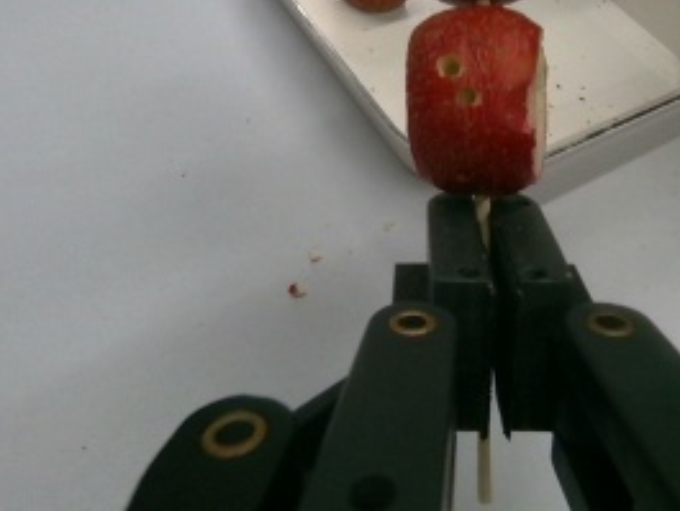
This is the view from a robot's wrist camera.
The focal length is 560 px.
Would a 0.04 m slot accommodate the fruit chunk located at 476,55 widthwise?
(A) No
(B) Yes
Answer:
B
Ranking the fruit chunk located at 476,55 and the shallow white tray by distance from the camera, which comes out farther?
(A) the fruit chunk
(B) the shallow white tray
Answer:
B
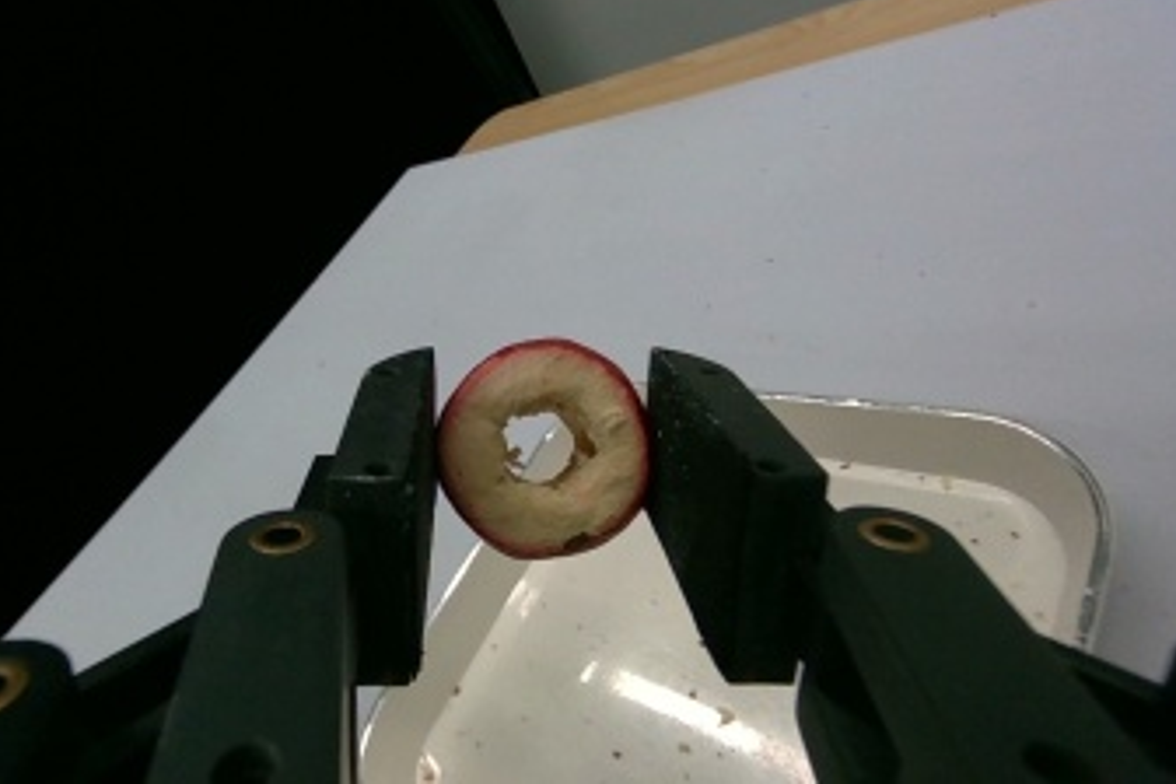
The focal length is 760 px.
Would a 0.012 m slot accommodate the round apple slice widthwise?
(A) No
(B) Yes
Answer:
A
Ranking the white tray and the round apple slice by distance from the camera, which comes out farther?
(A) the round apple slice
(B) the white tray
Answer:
B
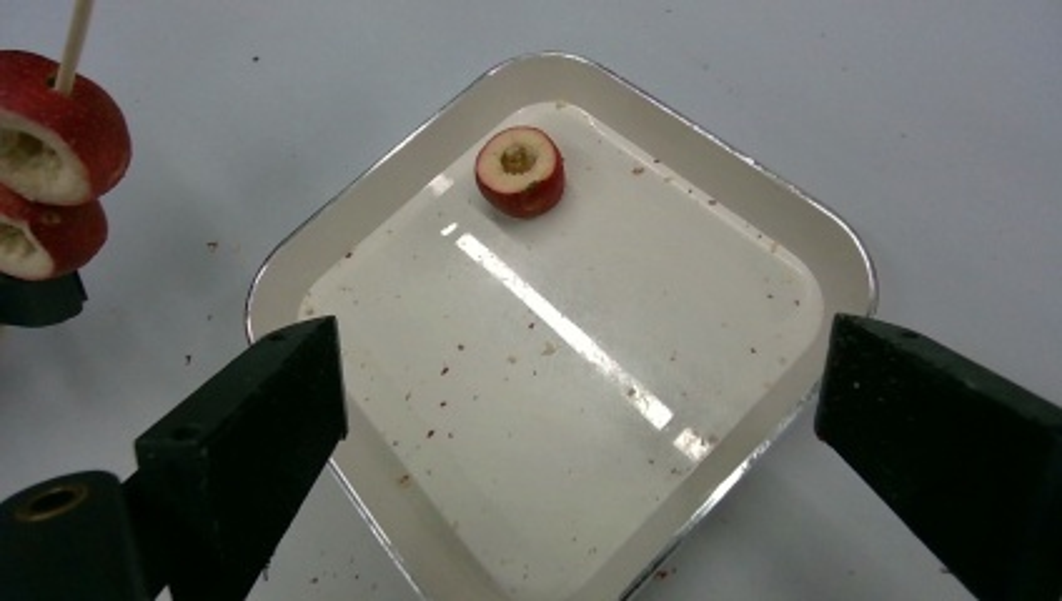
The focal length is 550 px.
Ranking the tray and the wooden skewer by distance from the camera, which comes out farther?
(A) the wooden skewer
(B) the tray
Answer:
B
